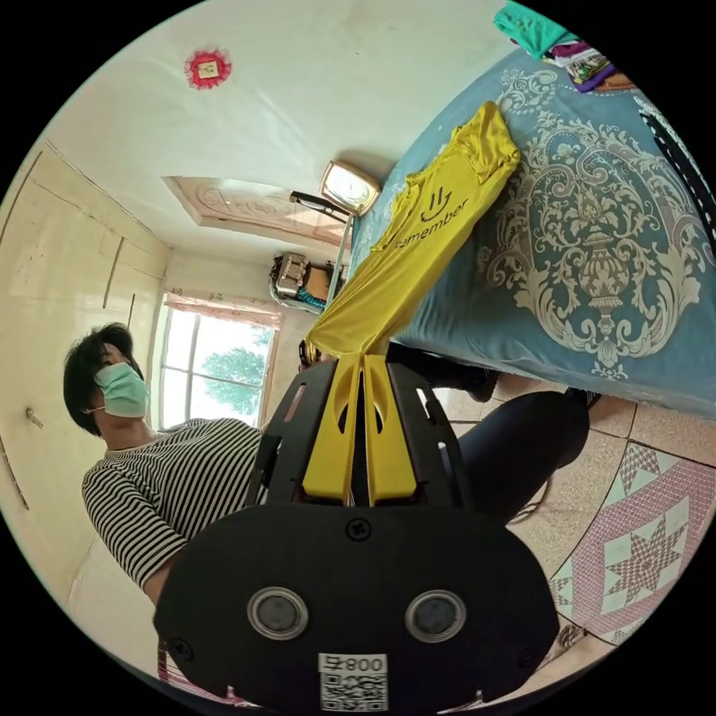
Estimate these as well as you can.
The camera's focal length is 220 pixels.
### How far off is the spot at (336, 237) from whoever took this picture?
262.8 centimetres

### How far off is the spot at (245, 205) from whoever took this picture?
201.6 centimetres

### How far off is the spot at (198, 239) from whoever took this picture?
278.6 centimetres

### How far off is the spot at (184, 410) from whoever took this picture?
391.2 centimetres

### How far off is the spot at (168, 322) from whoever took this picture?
354.1 centimetres

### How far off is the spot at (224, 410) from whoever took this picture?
412.8 centimetres

